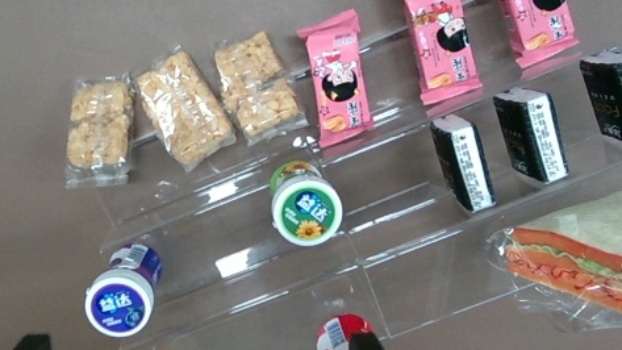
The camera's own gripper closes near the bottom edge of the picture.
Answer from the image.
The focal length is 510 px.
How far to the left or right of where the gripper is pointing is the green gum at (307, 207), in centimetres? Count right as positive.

6.4

